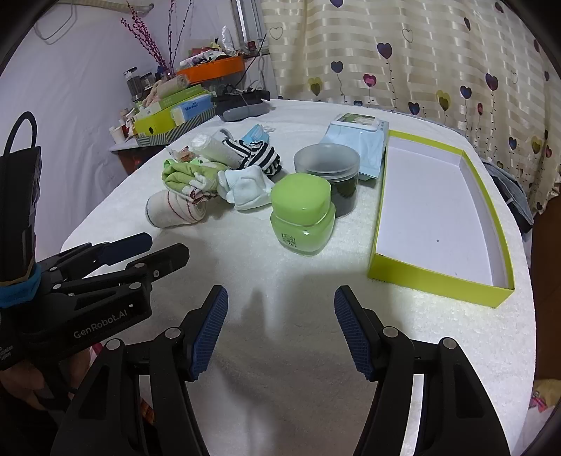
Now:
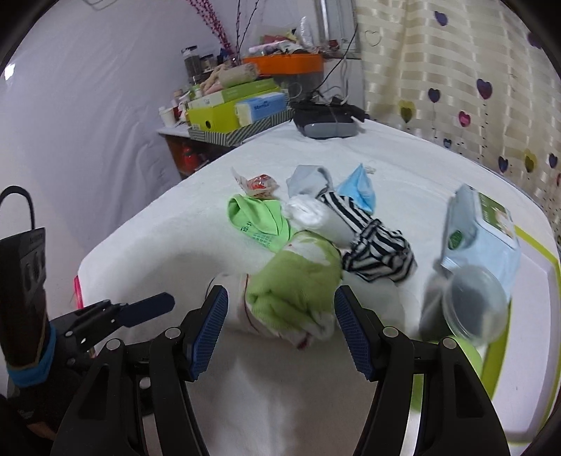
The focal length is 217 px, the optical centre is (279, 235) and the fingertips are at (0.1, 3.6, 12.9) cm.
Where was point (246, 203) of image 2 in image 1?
[175, 164]
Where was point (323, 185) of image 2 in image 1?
[223, 138]
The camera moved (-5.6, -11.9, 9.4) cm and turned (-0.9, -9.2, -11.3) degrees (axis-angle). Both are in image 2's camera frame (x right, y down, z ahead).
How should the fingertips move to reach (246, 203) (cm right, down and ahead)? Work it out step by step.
Same point in image 1: (175, 164)
Lens distortion: too large to triangulate
Estimated depth: about 25.2 cm
Right of the camera = (x - centre x) * depth / focal length = (246 - 279) * 25.2 / 217 = -3.8 cm
Down from the camera = (y - centre y) * depth / focal length = (203 - 235) * 25.2 / 217 = -3.7 cm
From the fingertips = (right, down, depth) - fingertips = (-3.8, -3.7, 25.2) - (0.1, 3.6, 12.9) = (-3.9, -7.3, 12.3) cm
Between the fingers? no
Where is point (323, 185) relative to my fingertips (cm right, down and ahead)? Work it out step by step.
Same point in image 1: (223, 138)
Lens distortion: too large to triangulate
Estimated depth: about 24.2 cm
Right of the camera: about 5.1 cm
Down from the camera: about -5.8 cm
From the fingertips = (right, down, depth) - fingertips = (5.1, -5.8, 24.2) - (0.1, 3.6, 12.9) = (5.0, -9.4, 11.3) cm
Between the fingers? no
